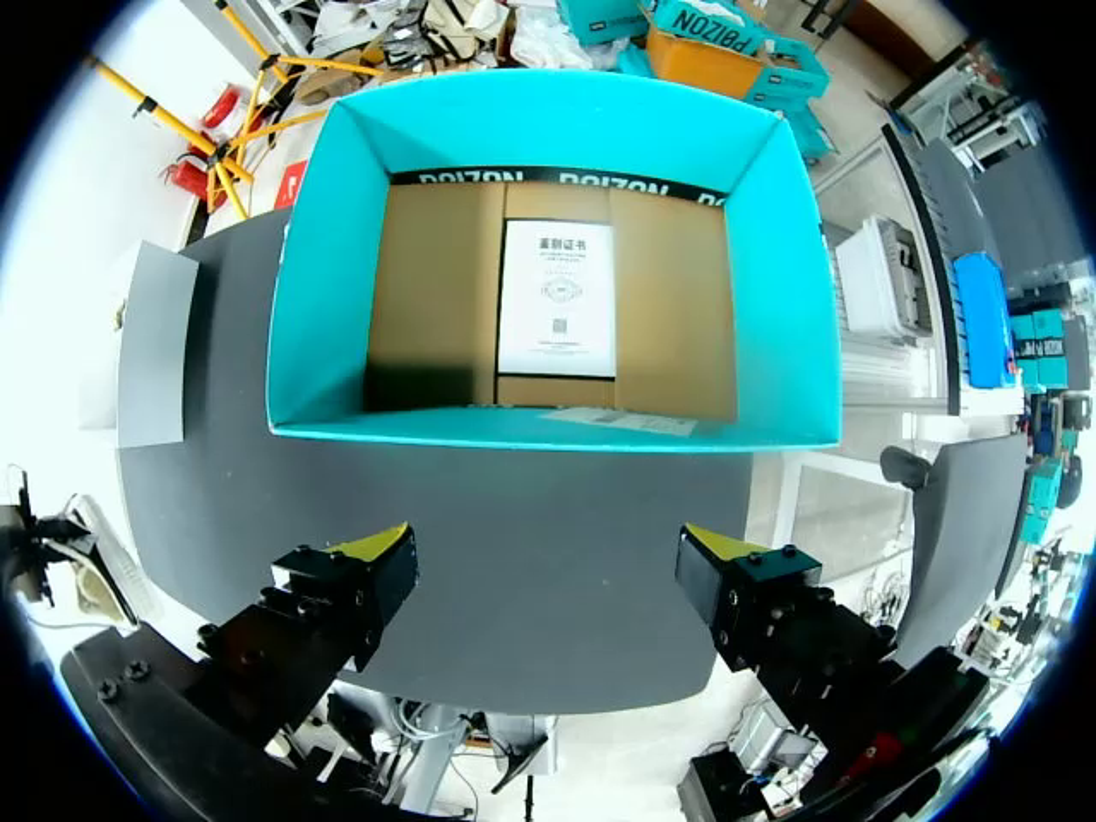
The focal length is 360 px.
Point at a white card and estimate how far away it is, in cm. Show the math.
Location: (555, 298)
Edges: (500, 297), (613, 301)
Span in pixels = sqrt((613 - 500)^2 + (301 - 297)^2) = 113 px
Physical span: about 11.2 cm
Depth = focal length * physical span / span in pixels = 360 * 11.2 / 113 = 35.7 cm
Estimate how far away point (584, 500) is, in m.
0.352
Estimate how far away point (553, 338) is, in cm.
34.6
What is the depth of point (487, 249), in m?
0.343
